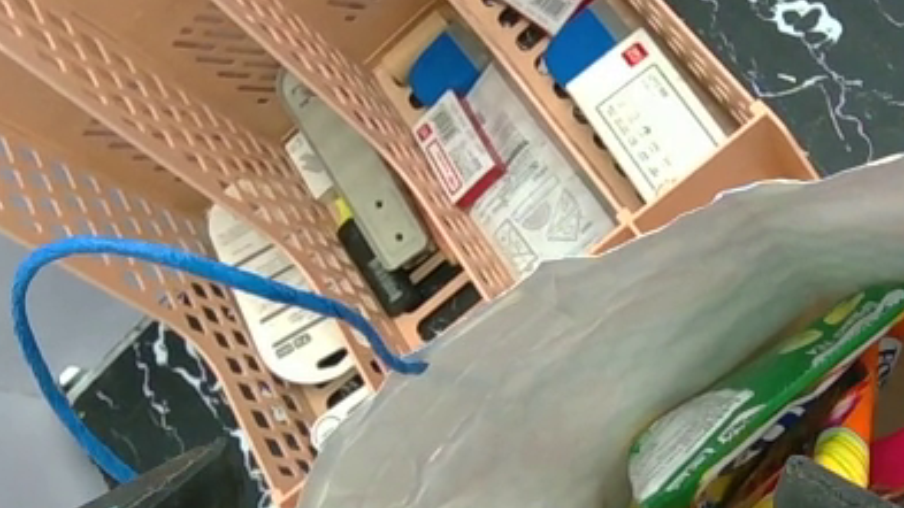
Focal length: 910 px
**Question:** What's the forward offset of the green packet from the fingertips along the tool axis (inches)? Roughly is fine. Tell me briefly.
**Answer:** Approximately 4 in.

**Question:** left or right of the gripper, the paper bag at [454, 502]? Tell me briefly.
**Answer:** Left, that's it.

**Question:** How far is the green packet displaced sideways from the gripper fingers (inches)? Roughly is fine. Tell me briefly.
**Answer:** Just about 3 in to the right.

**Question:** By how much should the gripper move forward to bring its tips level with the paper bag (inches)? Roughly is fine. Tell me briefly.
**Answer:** I'd say 3 in.

